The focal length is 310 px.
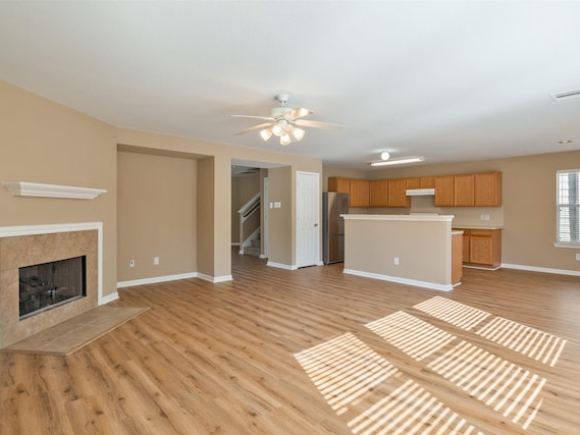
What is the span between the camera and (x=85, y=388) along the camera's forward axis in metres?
2.26

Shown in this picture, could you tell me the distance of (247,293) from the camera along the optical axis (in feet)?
15.9

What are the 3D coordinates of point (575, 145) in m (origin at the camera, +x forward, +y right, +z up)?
(5.70, 5.15, 1.31)

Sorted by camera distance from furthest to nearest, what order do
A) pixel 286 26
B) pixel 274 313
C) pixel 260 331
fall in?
pixel 274 313
pixel 260 331
pixel 286 26

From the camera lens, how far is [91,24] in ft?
6.67

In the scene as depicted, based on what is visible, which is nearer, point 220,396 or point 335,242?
point 220,396

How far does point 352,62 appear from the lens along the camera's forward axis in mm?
2550

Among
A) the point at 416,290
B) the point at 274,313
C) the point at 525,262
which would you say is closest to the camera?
the point at 274,313

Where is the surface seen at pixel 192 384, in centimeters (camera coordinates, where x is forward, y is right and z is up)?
(233, -73, -124)

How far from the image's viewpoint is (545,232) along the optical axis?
6567 millimetres

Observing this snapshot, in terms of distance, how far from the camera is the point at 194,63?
2566 millimetres

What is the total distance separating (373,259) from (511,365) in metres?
3.41

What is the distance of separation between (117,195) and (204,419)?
13.8ft

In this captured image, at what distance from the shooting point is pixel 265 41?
2.23 metres

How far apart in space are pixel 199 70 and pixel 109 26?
754 mm

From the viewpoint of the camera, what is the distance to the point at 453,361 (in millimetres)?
2695

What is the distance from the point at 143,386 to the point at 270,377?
3.06 feet

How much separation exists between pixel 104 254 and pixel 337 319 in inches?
128

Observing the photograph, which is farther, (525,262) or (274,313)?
(525,262)

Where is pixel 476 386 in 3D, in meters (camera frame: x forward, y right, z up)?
(2.30, 1.36, -1.23)

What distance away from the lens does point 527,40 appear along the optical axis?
2.21 metres

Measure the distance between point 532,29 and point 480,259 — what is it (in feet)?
19.4

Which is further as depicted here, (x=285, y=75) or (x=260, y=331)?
(x=260, y=331)
